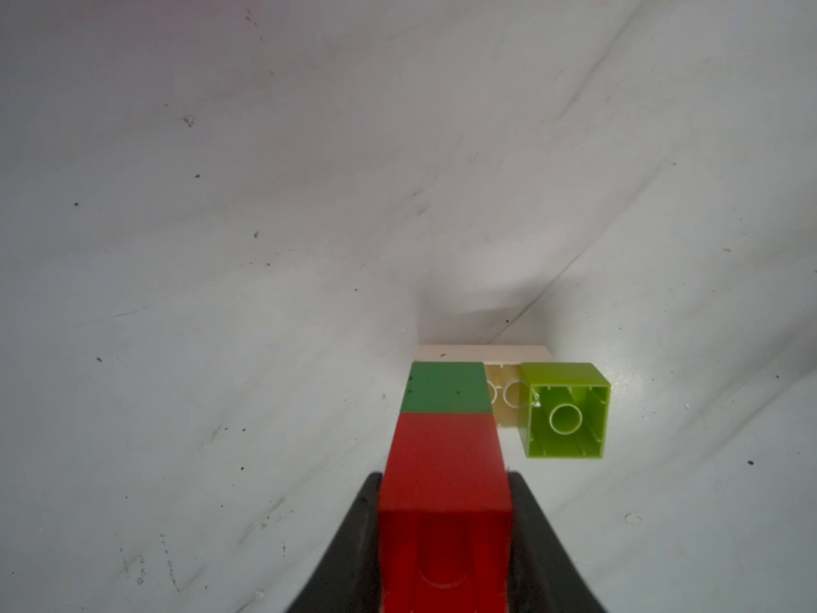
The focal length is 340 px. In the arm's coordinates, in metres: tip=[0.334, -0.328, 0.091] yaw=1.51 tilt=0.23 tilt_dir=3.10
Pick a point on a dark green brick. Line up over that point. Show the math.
Dark green brick: at (447, 387)
Spot straight below the gripper: (447, 493)
Error right in the picture ≈ -0.001 m
Error up in the picture ≈ 0.014 m
Picture right, in the arm's axes = (cos(yaw), sin(yaw)) = (cos(1.51), sin(1.51)) = (0.061, 0.998)
Picture up, in the arm's axes = (-sin(yaw), cos(yaw)) = (-0.998, 0.061)
Move = error right × picture right + error up × picture up = -0.001 × (0.061, 0.998) + 0.014 × (-0.998, 0.061) = (-0.014, 0.000) m
Target = tip + move = (0.334, -0.328) + (-0.014, 0.000) = (0.320, -0.328) m
Length of the move = √((-0.014)² + 0.000²) = 0.014 m
Lined up before the move (within 0.02 m)? 0.014 < 0.02, so yes
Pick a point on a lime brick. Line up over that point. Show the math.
Lime brick: at (565, 409)
Spot straight below the gripper: (447, 493)
Error right in the picture ≈ 0.046 m
Error up in the picture ≈ 0.000 m
Picture right, in the arm's axes = (cos(yaw), sin(yaw)) = (cos(1.51), sin(1.51)) = (0.061, 0.998)
Picture up, in the arm's axes = (-sin(yaw), cos(yaw)) = (-0.998, 0.061)
Move = error right × picture right + error up × picture up = 0.046 × (0.061, 0.998) + 0.000 × (-0.998, 0.061) = (0.003, 0.046) m
Target = tip + move = (0.334, -0.328) + (0.003, 0.046) = (0.337, -0.282) m
Length of the move = √(0.003² + 0.046²) = 0.046 m
Lined up before the move (within 0.02 m)? 0.046 ≥ 0.02, so no
